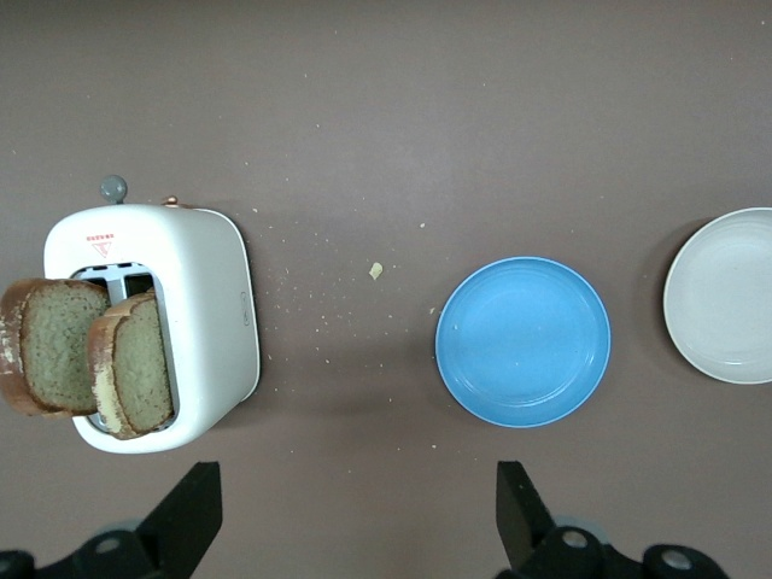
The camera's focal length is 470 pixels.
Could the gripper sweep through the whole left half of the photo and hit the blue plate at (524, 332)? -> No
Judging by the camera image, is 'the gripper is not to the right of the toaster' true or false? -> False
